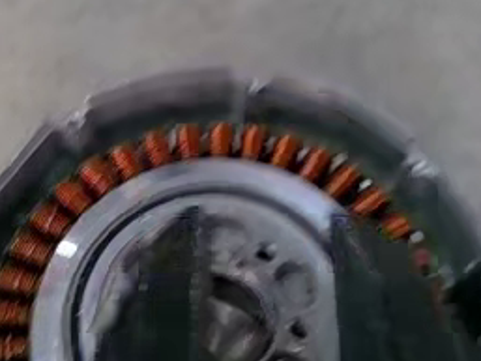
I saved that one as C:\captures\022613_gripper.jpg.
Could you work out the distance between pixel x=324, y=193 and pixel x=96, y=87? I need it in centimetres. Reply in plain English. Taking depth into account, pixel x=324, y=193 and pixel x=96, y=87 are 6.7 centimetres apart.
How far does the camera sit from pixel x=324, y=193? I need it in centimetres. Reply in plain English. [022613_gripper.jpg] The depth of pixel x=324, y=193 is 12.9 centimetres.
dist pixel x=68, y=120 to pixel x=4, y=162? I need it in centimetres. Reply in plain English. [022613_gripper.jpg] The 3D distance between pixel x=68, y=120 and pixel x=4, y=162 comes to 3.3 centimetres.
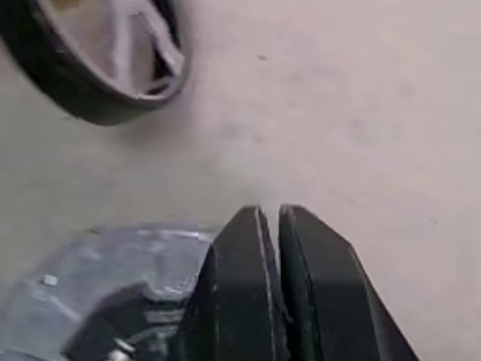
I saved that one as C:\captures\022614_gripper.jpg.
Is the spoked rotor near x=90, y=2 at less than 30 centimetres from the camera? Yes.
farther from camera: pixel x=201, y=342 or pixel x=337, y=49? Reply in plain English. Of pixel x=201, y=342 and pixel x=337, y=49, the camera is farther from pixel x=337, y=49.
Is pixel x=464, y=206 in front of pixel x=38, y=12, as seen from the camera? No.
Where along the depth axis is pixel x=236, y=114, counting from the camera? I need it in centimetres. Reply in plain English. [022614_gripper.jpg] The range from the camera to pixel x=236, y=114 is 22.5 centimetres.
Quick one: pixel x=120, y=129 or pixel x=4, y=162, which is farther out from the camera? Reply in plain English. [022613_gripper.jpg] Of the pair pixel x=4, y=162 and pixel x=120, y=129, the one farther out is pixel x=4, y=162.
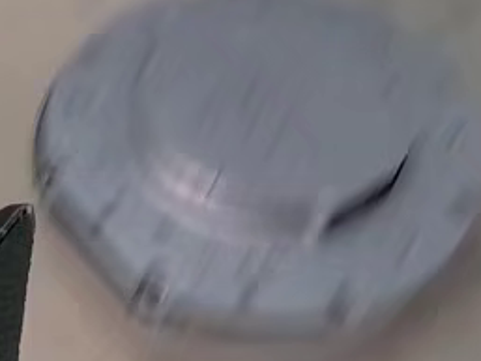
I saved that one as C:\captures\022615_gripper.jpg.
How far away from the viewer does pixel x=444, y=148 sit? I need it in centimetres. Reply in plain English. The depth at pixel x=444, y=148 is 14.6 centimetres.
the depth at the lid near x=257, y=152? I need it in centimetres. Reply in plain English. Along the camera's viewing axis, the lid near x=257, y=152 is 13.9 centimetres out.
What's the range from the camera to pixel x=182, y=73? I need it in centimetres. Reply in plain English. The camera sees pixel x=182, y=73 at a depth of 15.0 centimetres.
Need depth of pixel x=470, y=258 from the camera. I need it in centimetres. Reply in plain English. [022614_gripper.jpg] Pixel x=470, y=258 has a depth from the camera of 20.3 centimetres.
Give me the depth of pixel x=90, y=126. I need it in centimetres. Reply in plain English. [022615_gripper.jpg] Pixel x=90, y=126 is at a depth of 14.3 centimetres.
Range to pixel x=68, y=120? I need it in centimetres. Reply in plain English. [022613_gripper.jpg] The z-distance from the camera to pixel x=68, y=120 is 13.4 centimetres.
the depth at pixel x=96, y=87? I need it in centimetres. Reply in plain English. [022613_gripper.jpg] The image puts pixel x=96, y=87 at a depth of 16.9 centimetres.
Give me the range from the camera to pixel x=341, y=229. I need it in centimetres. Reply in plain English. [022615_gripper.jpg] Looking through the camera, pixel x=341, y=229 is about 13.5 centimetres away.
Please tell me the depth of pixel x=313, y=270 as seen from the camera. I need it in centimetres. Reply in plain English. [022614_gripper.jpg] Pixel x=313, y=270 has a depth from the camera of 8.1 centimetres.
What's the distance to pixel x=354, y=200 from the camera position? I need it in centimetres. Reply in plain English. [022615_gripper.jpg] Pixel x=354, y=200 sits 13.7 centimetres from the camera.
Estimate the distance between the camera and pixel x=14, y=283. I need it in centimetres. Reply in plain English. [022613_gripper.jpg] Measured from the camera, pixel x=14, y=283 is 12.2 centimetres away.
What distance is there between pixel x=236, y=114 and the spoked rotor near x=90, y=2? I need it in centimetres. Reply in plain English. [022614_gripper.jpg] In the real scene, pixel x=236, y=114 and the spoked rotor near x=90, y=2 are separated by 5.5 centimetres, point to point.
